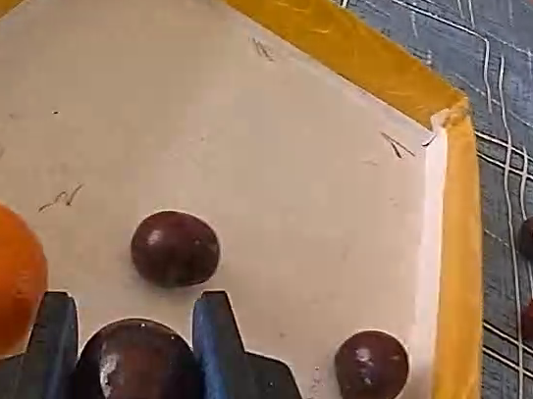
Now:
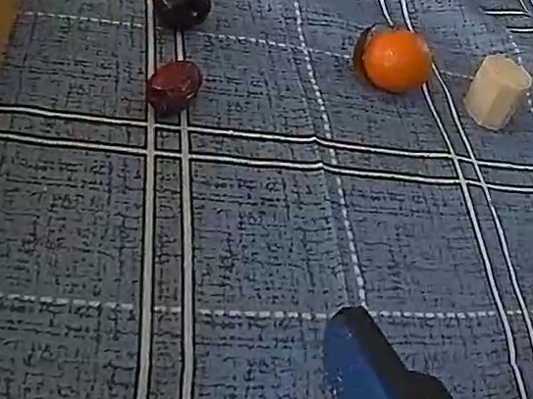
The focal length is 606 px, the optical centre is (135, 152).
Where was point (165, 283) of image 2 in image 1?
out of view
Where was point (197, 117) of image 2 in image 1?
out of view
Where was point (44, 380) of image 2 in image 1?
out of view
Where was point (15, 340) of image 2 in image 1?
out of view
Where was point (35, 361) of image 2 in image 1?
out of view
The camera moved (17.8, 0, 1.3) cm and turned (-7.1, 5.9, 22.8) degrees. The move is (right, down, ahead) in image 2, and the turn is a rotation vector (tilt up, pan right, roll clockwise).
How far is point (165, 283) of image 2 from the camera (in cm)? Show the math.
In image 1: out of view, so can't triangulate
Depth ≈ 21.1 cm
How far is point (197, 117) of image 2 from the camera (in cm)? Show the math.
In image 1: out of view, so can't triangulate
Depth ≈ 26.9 cm
